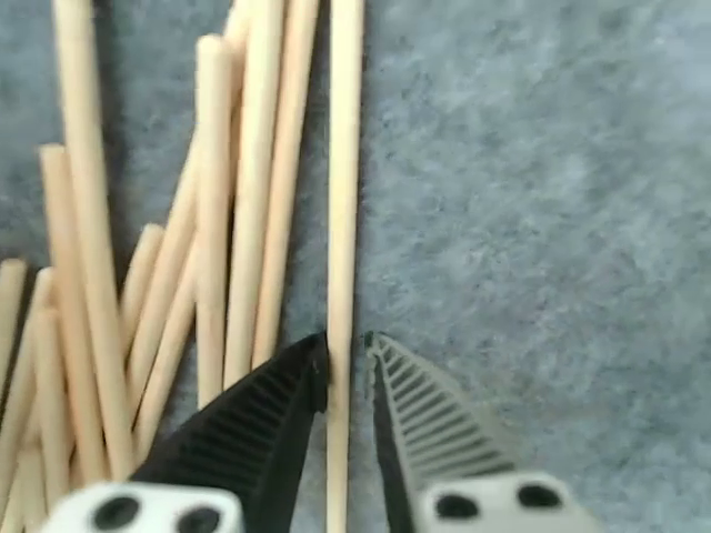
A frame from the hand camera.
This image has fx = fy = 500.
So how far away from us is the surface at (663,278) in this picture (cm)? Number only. 10.9
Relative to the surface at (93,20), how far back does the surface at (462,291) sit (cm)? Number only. 2.0
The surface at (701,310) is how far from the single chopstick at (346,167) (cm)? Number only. 8.5
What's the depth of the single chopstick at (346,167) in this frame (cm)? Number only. 10.2
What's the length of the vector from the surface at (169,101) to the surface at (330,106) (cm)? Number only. 3.2
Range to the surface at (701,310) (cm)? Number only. 11.2
